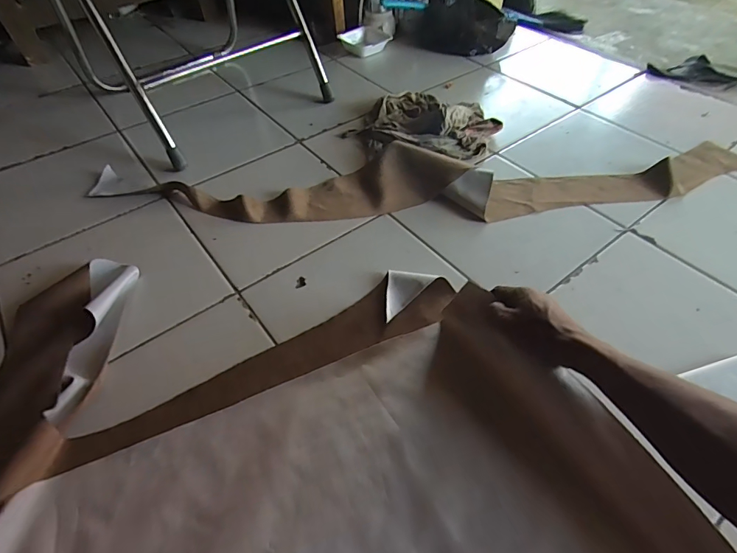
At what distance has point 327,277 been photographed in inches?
25.91

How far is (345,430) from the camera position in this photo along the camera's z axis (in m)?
0.504

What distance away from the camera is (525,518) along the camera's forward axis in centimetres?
43.8

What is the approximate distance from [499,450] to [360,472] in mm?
162

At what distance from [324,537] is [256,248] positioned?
0.441 m

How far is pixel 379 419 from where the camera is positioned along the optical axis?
0.513m

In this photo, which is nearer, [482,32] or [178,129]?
[178,129]

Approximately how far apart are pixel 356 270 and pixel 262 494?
0.337 m

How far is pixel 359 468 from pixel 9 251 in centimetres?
67.9

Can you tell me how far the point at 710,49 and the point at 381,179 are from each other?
1.179m

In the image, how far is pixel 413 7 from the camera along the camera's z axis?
1.120m

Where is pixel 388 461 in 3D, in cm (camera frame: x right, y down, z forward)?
(2.4, 21.5, 48.2)

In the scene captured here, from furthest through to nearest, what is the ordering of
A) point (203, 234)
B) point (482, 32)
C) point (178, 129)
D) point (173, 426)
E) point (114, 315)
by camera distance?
point (482, 32) → point (178, 129) → point (203, 234) → point (114, 315) → point (173, 426)

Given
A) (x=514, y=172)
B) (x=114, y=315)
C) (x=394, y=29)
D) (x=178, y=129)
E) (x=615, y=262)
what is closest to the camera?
(x=114, y=315)

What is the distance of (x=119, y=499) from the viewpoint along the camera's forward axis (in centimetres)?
45.9

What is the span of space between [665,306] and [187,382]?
695mm

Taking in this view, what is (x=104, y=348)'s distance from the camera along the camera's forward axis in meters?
0.567

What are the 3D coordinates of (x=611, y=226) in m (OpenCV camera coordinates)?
(0.425, -0.087, 0.726)

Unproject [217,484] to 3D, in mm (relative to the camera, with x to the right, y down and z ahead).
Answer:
(-170, 234, 466)

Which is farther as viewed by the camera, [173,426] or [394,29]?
[394,29]

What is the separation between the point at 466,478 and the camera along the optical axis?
464mm

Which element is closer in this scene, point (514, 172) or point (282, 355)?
point (282, 355)

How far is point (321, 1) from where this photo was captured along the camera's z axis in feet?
3.669
